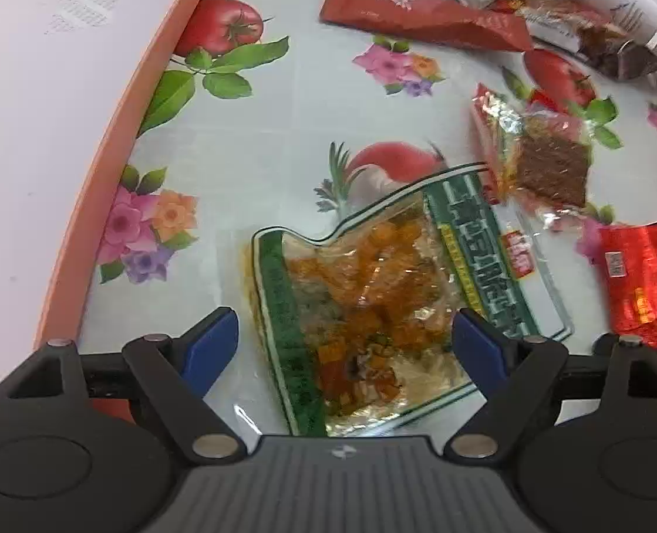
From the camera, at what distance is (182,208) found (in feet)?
0.621

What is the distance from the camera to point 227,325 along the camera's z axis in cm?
13.2

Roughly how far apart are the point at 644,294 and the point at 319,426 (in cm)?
18.5

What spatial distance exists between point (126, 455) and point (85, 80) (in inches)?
9.01

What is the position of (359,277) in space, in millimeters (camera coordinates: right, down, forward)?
(13, 5, 180)

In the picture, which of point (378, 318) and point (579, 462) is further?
point (378, 318)

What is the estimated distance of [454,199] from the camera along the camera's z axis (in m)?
0.202

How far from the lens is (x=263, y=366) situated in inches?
6.67

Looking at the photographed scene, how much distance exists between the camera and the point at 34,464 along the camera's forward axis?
0.051 metres

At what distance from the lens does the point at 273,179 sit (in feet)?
0.664

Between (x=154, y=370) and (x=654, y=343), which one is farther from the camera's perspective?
(x=654, y=343)

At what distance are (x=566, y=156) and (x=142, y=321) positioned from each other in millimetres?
244

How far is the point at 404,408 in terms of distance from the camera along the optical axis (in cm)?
16.8

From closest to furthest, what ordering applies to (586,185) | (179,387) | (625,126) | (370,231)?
(179,387)
(370,231)
(586,185)
(625,126)

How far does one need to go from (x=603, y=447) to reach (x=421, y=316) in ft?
0.416

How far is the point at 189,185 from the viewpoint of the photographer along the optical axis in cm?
19.4

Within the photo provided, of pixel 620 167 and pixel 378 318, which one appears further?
pixel 620 167

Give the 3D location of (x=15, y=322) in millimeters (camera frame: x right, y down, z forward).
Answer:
(-135, 28, 154)

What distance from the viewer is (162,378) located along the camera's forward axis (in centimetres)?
8.3

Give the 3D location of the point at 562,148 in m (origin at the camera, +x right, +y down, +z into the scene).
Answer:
(0.141, -0.069, 0.232)

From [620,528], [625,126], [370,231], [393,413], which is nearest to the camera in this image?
[620,528]

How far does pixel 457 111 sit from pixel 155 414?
232mm

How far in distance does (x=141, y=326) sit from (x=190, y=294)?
0.025 m
